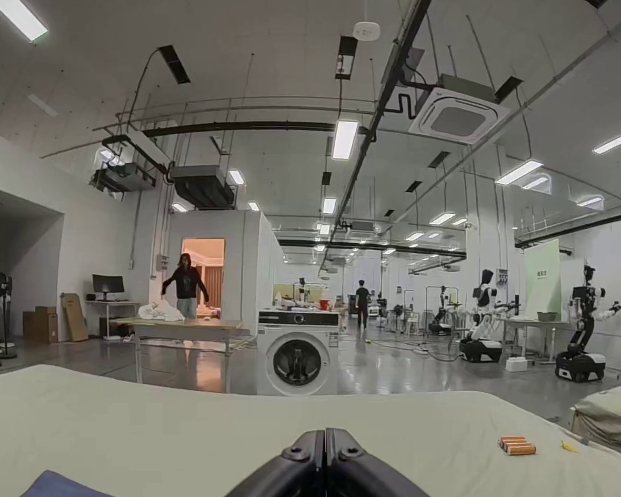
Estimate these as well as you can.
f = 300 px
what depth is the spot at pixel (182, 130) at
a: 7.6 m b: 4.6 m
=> b
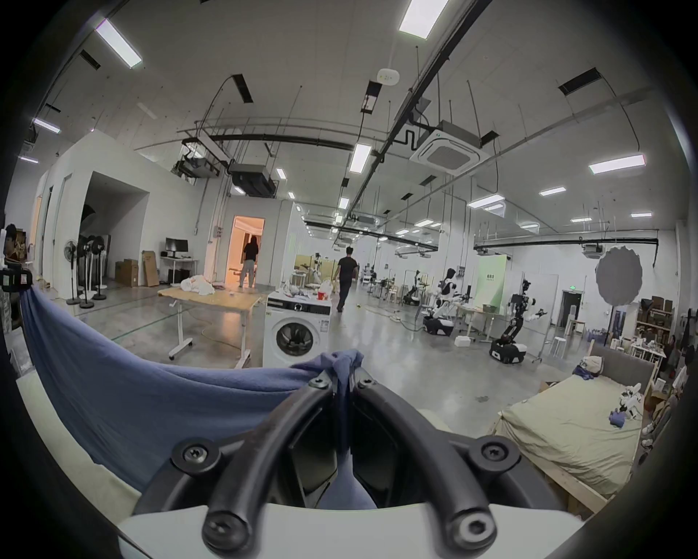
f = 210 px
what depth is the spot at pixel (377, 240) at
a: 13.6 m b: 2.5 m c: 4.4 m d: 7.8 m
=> d
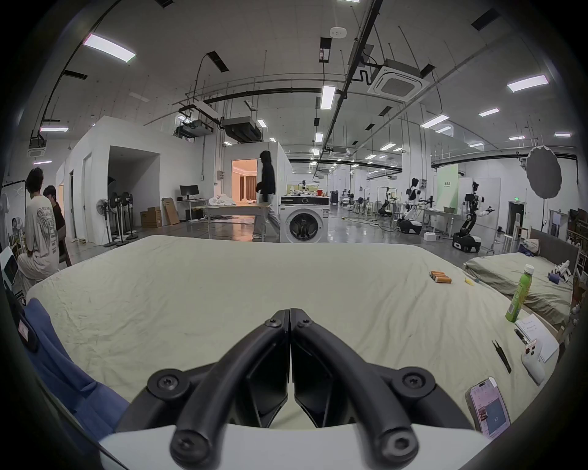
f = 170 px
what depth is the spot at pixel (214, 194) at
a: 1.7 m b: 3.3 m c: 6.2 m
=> c
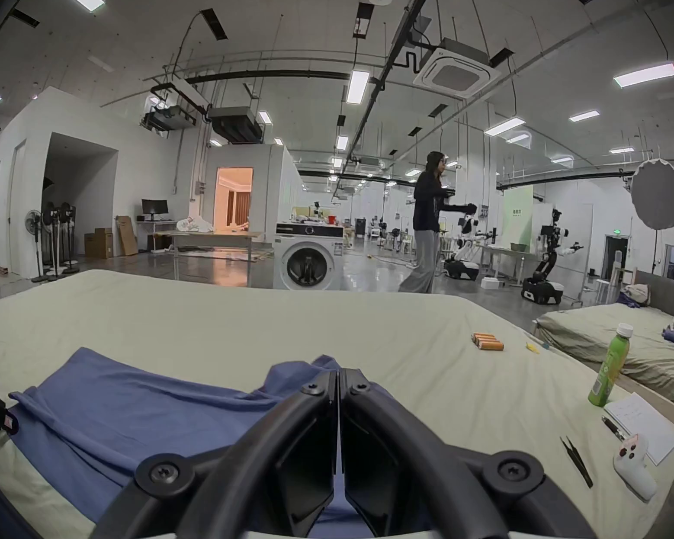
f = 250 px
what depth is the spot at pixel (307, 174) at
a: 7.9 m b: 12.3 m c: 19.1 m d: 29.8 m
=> a
